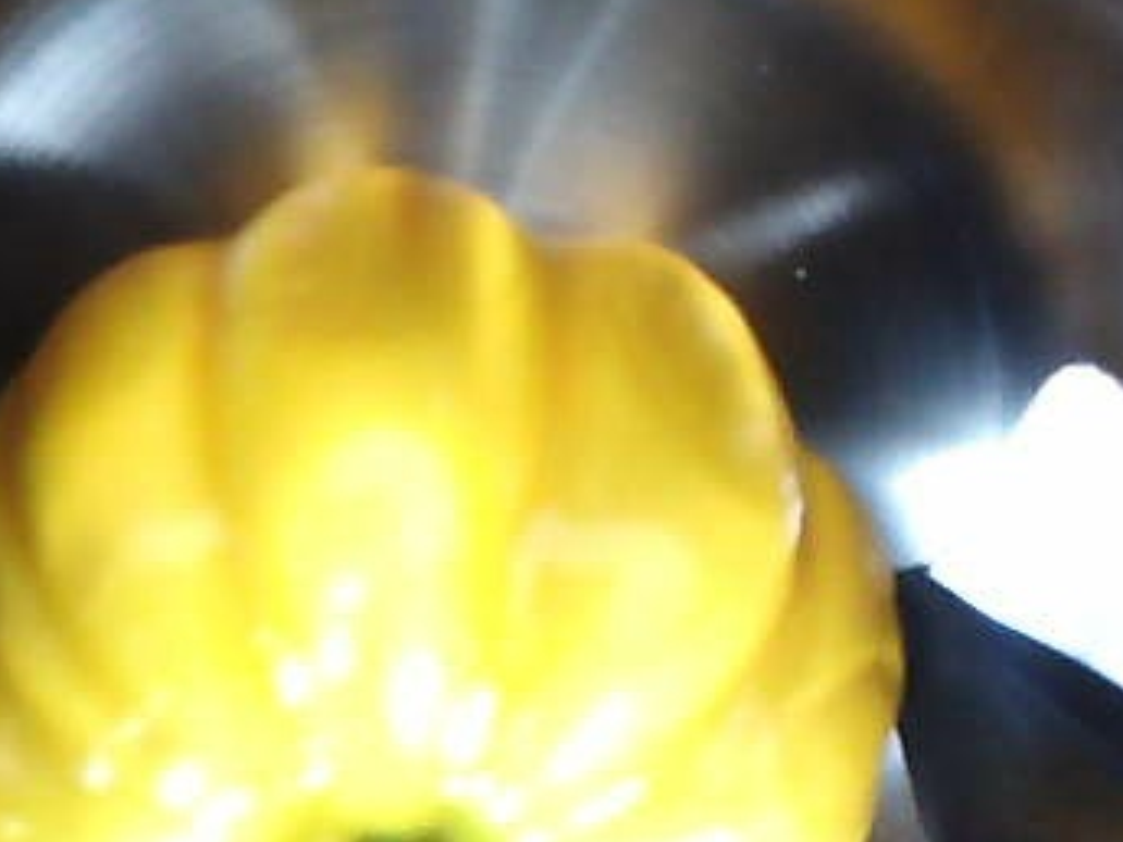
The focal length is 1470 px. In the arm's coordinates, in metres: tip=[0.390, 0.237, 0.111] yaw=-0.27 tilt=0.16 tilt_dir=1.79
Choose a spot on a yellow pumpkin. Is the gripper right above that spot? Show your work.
Yellow pumpkin: at (383, 474)
Going straight down, the gripper lands at: (387, 623)
Error right in the picture ≈ 0.001 m
Error up in the picture ≈ 0.025 m
Picture right, in the arm's axes = (cos(yaw), sin(yaw)) = (cos(-0.27), sin(-0.27)) = (0.964, -0.267)
Picture up, in the arm's axes = (-sin(yaw), cos(yaw)) = (0.267, 0.964)
Move = error right * picture right + error up * picture up = 0.001 * (0.964, -0.267) + 0.025 * (0.267, 0.964) = (0.008, 0.024) m
Goal = tip + move = (0.390, 0.237) + (0.008, 0.024) = (0.398, 0.261) m
Length of the move = sqrt(0.008^2 + 0.024^2) = 0.025 m
Lined up (within 0.02 m)? 0.025 >= 0.02, so no
